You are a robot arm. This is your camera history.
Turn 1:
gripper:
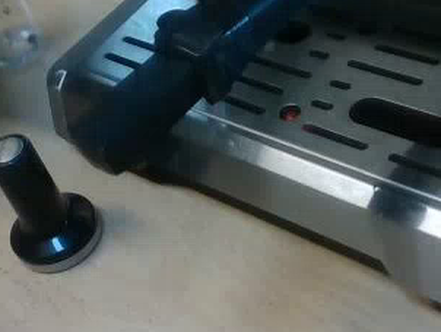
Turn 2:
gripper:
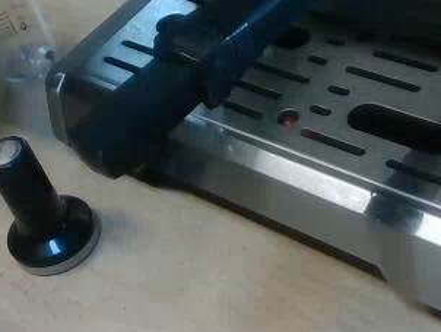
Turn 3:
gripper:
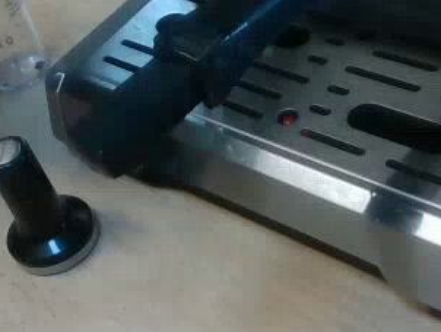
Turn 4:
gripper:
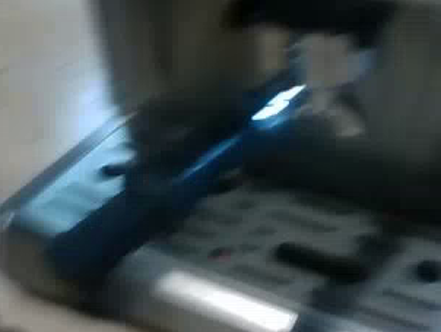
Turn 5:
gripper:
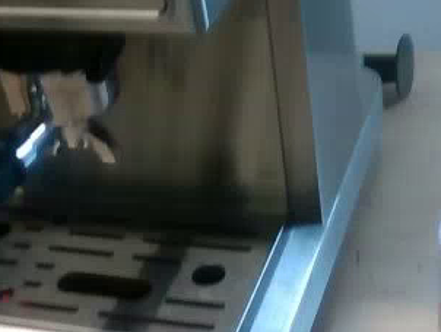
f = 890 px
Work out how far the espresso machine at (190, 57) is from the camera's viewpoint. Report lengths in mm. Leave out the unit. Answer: 487
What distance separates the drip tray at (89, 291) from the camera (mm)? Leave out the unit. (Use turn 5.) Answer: 497
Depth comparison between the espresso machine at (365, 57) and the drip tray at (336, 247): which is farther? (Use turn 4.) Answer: drip tray
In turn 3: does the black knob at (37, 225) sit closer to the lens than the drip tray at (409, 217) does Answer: No
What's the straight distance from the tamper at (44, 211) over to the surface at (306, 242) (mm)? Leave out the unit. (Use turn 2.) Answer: 139
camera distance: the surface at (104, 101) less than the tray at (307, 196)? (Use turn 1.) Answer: Yes
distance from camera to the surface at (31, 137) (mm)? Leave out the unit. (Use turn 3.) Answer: 575
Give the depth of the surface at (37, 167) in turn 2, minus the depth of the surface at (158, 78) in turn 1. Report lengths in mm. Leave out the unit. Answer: 148
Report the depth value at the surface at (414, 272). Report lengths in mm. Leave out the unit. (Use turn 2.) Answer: 390
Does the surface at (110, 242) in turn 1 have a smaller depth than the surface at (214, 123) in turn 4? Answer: No
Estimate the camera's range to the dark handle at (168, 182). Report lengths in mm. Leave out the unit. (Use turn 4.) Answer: 369
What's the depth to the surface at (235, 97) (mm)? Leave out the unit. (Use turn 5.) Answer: 492
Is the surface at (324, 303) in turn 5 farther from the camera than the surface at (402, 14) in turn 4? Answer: Yes
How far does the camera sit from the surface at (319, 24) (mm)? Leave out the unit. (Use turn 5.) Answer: 493
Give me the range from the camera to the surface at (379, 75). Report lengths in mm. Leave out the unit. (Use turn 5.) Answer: 703
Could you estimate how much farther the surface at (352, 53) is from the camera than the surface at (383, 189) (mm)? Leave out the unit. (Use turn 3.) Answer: 72
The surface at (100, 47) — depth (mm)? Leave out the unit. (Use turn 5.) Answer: 432
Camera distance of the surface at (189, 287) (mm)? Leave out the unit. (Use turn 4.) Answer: 479
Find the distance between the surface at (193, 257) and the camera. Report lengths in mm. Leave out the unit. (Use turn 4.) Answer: 492
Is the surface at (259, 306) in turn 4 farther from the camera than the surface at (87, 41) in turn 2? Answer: No
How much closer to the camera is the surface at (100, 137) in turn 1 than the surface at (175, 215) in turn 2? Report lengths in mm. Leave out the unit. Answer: 191
